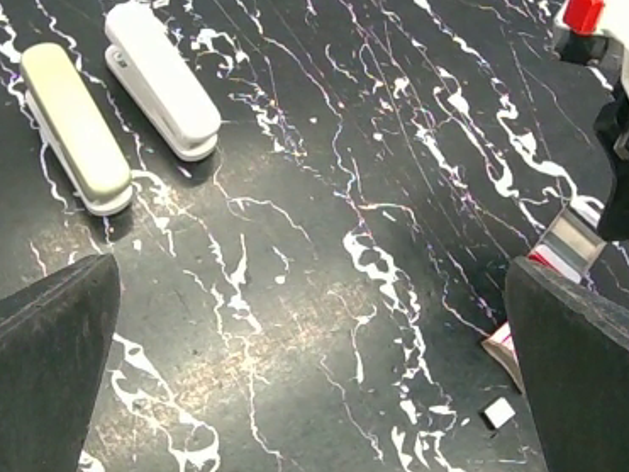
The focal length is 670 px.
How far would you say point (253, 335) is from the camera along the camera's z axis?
40.3cm

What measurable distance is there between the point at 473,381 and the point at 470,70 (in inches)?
9.97

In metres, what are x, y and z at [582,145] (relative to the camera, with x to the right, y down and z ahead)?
(0.215, -0.073, 0.527)

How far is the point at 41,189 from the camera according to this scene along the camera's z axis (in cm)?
41.1

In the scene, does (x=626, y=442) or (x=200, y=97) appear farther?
(x=200, y=97)

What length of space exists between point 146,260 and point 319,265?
0.355 ft

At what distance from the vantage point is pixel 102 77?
0.454m

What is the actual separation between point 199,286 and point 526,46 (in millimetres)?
353

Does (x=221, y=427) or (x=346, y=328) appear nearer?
(x=221, y=427)

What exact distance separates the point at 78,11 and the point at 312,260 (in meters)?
0.250

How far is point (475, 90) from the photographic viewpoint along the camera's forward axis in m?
0.526

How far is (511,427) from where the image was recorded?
0.415m

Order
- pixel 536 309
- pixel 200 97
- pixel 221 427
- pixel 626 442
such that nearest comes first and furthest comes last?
pixel 626 442, pixel 536 309, pixel 221 427, pixel 200 97

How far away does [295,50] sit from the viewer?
0.502 meters

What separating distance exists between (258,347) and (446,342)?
0.121 m

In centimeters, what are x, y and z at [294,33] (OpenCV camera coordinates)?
(-1.6, -15.8, 50.9)

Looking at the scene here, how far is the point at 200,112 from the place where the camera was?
41.4cm

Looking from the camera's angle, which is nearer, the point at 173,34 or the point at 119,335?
the point at 119,335

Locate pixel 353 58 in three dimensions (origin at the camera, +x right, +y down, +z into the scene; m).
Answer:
(0.031, -0.138, 0.511)

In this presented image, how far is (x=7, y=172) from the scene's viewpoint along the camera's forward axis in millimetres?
410

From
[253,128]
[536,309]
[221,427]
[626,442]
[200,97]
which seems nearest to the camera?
[626,442]

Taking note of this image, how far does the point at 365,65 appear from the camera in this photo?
51.2 centimetres

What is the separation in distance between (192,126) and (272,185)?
6.9cm
